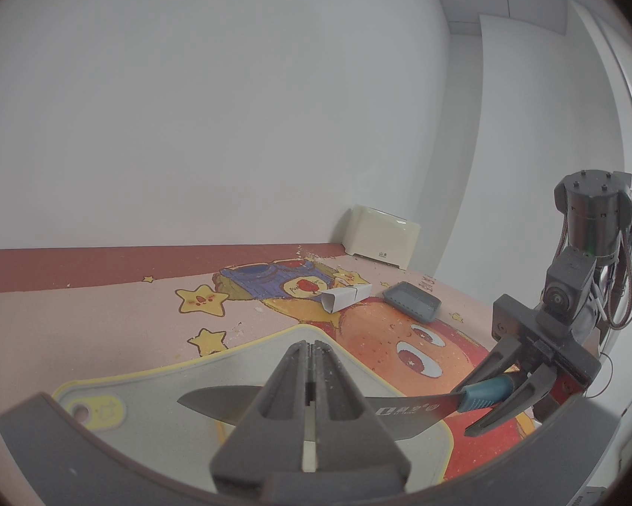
[request] Tell me the distance between the camera and the surface at <332, 146>. In inches, please. Round it.
[reply] 19 in.
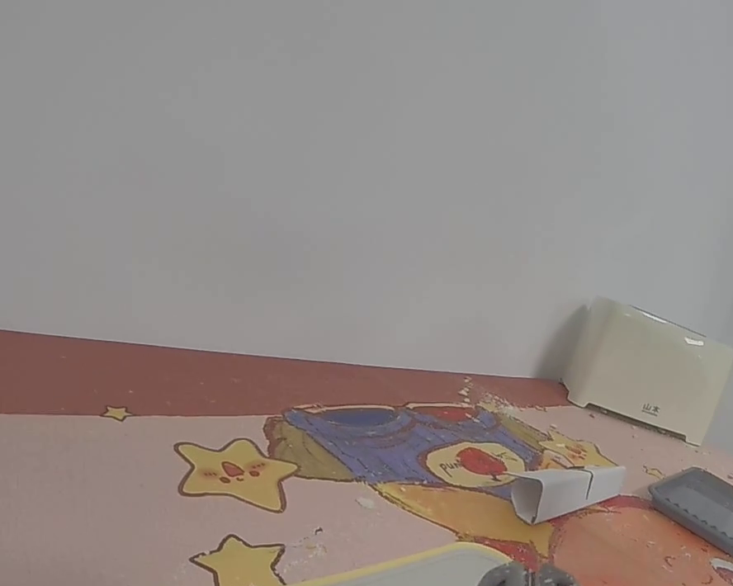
[request] Tell me the distance between the camera and the surface at <164, 575>. In inches, please. Round it.
[reply] 5 in.
